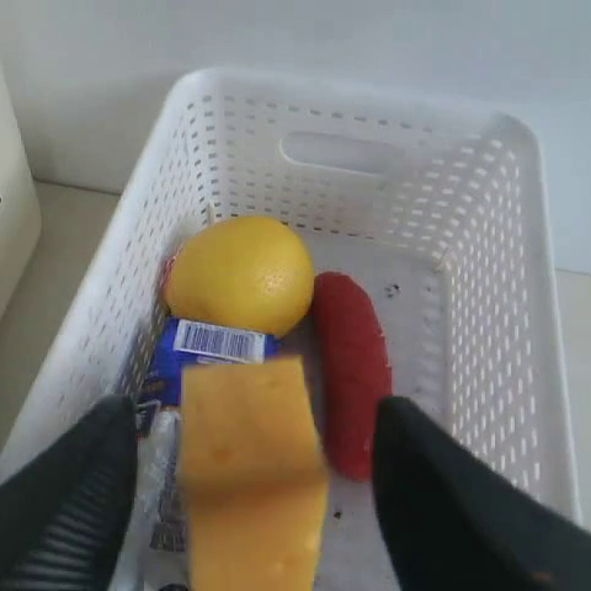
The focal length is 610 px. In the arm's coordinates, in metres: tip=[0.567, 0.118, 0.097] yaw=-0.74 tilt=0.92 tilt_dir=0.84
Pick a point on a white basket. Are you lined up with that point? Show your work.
White basket: at (477, 308)
Where the gripper would land if lowered straight down: (252, 542)
Error right in the picture ≈ 0.091 m
Error up in the picture ≈ 0.084 m
Picture right, in the arm's axes = (cos(yaw), sin(yaw)) = (cos(-0.74), sin(-0.74)) = (0.738, -0.674)
Picture up, in the arm's axes = (-sin(yaw), cos(yaw)) = (0.674, 0.738)
Move = error right × picture right + error up × picture up = 0.091 × (0.738, -0.674) + 0.084 × (0.674, 0.738) = (0.124, 0.001) m
Target = tip + move = (0.567, 0.118) + (0.124, 0.001) = (0.691, 0.119) m
Length of the move = √(0.124² + 0.001²) = 0.124 m
Lined up (within 0.02 m)? 0.124 ≥ 0.02, so no
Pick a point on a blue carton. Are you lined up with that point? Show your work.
Blue carton: at (211, 350)
Where the gripper would land if lowered straight down: (252, 542)
Error right in the picture ≈ -0.016 m
Error up in the picture ≈ 0.056 m
Picture right, in the arm's axes = (cos(yaw), sin(yaw)) = (cos(-0.74), sin(-0.74)) = (0.738, -0.674)
Picture up, in the arm's axes = (-sin(yaw), cos(yaw)) = (0.674, 0.738)
Move = error right × picture right + error up × picture up = -0.016 × (0.738, -0.674) + 0.056 × (0.674, 0.738) = (0.026, 0.052) m
Target = tip + move = (0.567, 0.118) + (0.026, 0.052) = (0.593, 0.170) m
Length of the move = √(0.026² + 0.052²) = 0.058 m
Lined up (within 0.02 m)? 0.058 ≥ 0.02, so no
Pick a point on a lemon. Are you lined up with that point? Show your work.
Lemon: at (239, 272)
Where the gripper would land if lowered straight down: (252, 542)
Error right in the picture ≈ -0.006 m
Error up in the picture ≈ 0.088 m
Picture right, in the arm's axes = (cos(yaw), sin(yaw)) = (cos(-0.74), sin(-0.74)) = (0.738, -0.674)
Picture up, in the arm's axes = (-sin(yaw), cos(yaw)) = (0.674, 0.738)
Move = error right × picture right + error up × picture up = -0.006 × (0.738, -0.674) + 0.088 × (0.674, 0.738) = (0.055, 0.069) m
Target = tip + move = (0.567, 0.118) + (0.055, 0.069) = (0.622, 0.187) m
Length of the move = √(0.055² + 0.069²) = 0.088 m
Lined up (within 0.02 m)? 0.088 ≥ 0.02, so no
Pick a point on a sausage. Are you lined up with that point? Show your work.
Sausage: at (352, 368)
Where the gripper would land if lowered straight down: (252, 542)
Error right in the picture ≈ 0.039 m
Error up in the picture ≈ 0.060 m
Picture right, in the arm's axes = (cos(yaw), sin(yaw)) = (cos(-0.74), sin(-0.74)) = (0.738, -0.674)
Picture up, in the arm's axes = (-sin(yaw), cos(yaw)) = (0.674, 0.738)
Move = error right × picture right + error up × picture up = 0.039 × (0.738, -0.674) + 0.060 × (0.674, 0.738) = (0.069, 0.018) m
Target = tip + move = (0.567, 0.118) + (0.069, 0.018) = (0.636, 0.136) m
Length of the move = √(0.069² + 0.018²) = 0.071 m
Lined up (within 0.02 m)? 0.071 ≥ 0.02, so no
